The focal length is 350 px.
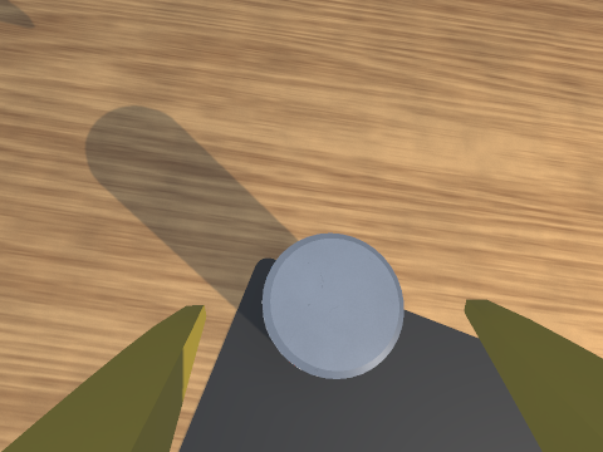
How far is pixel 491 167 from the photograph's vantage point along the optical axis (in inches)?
13.31

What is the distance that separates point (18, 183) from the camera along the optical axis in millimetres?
288

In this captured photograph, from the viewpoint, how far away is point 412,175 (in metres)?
0.328

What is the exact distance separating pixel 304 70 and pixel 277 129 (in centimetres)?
7.4

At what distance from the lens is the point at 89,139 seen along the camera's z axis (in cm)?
30.6

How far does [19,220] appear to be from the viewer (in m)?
0.280

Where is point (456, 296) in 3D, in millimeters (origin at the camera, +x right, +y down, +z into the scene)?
(130, 59, 298)

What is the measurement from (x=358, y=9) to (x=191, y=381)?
1.312 ft

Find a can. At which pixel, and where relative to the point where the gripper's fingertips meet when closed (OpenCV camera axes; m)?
(333, 305), offset (0.006, 0.015, 0.070)

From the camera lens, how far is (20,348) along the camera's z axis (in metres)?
0.253

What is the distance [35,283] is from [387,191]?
30.5 centimetres

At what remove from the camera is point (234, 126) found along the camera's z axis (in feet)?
1.065

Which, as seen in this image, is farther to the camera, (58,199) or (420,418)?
(58,199)

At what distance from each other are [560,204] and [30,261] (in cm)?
46.6

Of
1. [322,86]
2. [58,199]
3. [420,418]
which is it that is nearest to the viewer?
[420,418]

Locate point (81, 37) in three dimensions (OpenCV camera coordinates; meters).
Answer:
(-0.220, -0.189, 0.337)

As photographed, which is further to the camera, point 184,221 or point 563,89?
point 563,89

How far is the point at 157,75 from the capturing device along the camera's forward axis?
0.332 m
